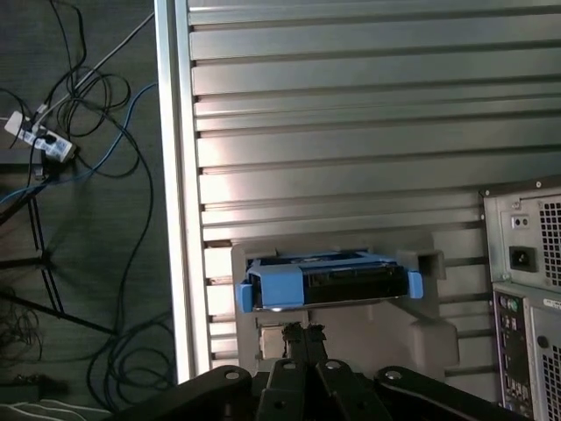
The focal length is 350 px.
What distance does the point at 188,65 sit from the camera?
0.38m

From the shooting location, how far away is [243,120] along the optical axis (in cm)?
37.6

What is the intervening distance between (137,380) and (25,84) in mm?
1084

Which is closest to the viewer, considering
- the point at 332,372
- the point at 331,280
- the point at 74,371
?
the point at 332,372

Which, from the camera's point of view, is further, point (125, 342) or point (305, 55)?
point (125, 342)

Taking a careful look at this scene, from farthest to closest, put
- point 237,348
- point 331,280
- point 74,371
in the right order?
point 74,371 > point 237,348 > point 331,280

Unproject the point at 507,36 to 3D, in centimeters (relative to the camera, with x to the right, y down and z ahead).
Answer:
(25.7, -20.2, 38.8)

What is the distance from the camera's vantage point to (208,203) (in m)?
0.37

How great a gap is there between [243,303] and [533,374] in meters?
0.29

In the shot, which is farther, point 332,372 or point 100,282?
point 100,282

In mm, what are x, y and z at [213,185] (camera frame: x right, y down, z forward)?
(-72, -32, 373)

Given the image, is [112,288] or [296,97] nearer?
[296,97]

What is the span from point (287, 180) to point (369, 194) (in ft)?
0.30

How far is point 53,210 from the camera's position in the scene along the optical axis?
1.17 meters

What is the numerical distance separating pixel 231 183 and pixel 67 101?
1.12m

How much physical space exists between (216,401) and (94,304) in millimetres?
1259

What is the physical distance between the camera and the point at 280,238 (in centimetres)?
37.2

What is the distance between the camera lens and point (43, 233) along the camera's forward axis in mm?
1166

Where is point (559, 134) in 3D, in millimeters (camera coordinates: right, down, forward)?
(314, -90, 386)

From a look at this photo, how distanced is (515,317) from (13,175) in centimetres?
140.2

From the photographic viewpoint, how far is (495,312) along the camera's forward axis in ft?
1.19

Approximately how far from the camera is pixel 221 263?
14.59 inches

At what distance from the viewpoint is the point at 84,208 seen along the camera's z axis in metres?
1.18
